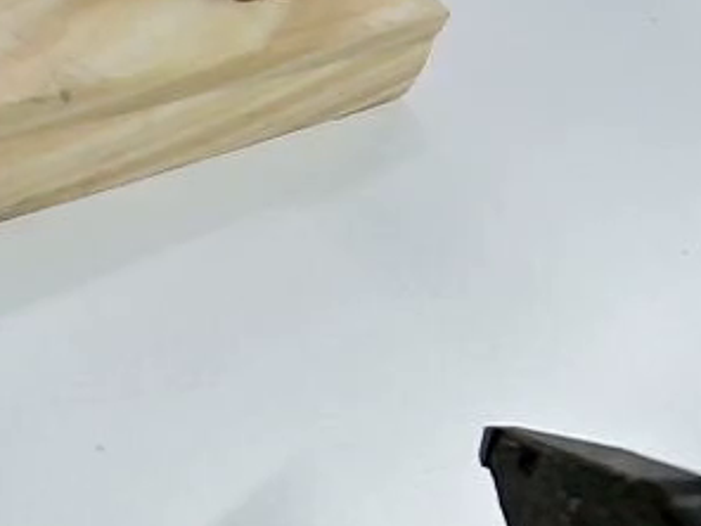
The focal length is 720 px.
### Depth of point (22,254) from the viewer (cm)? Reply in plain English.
Point (22,254) appears at a camera distance of 13.7 cm.

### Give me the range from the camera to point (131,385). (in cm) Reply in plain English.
In this image, the depth of point (131,385) is roughly 13.1 cm.

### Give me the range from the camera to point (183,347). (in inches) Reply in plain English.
The depth of point (183,347) is 5.6 in.

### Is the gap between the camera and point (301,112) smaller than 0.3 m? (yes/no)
Yes.

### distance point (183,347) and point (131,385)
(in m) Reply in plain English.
The real-world distance between point (183,347) and point (131,385) is approximately 0.015 m.

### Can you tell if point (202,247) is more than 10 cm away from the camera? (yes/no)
Yes.

